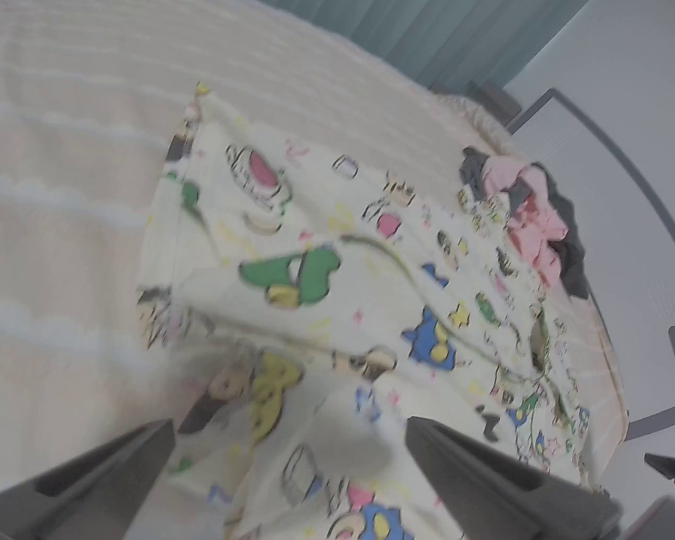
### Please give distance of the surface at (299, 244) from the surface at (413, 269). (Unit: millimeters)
My estimate is 108 millimeters.

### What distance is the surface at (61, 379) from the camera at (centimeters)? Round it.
About 7 centimeters from the camera.

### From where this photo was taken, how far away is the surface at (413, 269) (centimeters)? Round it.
24 centimeters from the camera.

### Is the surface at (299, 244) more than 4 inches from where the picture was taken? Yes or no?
Yes

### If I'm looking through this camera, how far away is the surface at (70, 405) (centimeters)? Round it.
Close to 7 centimeters.

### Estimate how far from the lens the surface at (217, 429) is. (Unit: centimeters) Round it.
The camera is 10 centimeters from the surface at (217, 429).

